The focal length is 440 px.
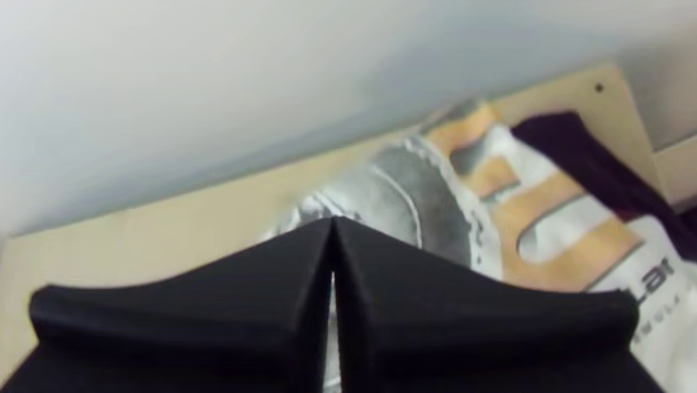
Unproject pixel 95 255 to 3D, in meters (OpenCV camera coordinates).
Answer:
(-0.373, 0.104, 0.572)

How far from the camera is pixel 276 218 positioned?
16.61 inches

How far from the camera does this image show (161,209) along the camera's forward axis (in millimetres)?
528

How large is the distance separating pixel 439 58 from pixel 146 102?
0.31 meters

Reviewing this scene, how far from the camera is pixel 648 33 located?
13.12 inches

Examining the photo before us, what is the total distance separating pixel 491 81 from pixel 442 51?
0.07 metres

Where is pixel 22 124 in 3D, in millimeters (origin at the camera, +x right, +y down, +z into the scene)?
(-449, -76, 472)

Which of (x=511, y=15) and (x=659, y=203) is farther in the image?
(x=511, y=15)

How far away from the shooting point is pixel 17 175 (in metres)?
0.60

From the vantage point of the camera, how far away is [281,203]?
1.401 feet

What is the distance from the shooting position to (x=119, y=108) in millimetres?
444

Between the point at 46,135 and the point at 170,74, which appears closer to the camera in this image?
the point at 170,74

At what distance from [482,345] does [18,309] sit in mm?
937

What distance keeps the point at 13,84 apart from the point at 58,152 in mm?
147

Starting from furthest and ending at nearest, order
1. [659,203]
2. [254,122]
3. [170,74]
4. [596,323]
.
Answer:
[254,122] > [170,74] > [659,203] > [596,323]

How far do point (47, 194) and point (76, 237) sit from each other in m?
0.11

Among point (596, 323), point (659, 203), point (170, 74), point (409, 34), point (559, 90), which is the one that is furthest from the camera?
point (170, 74)

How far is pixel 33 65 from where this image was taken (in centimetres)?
37.5

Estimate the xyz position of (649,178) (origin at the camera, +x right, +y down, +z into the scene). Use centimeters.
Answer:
(21.4, -0.3, 25.7)

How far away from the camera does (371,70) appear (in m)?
0.40

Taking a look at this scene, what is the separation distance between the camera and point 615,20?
325 mm

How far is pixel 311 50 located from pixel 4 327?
0.86 m

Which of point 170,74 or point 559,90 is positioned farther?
point 170,74
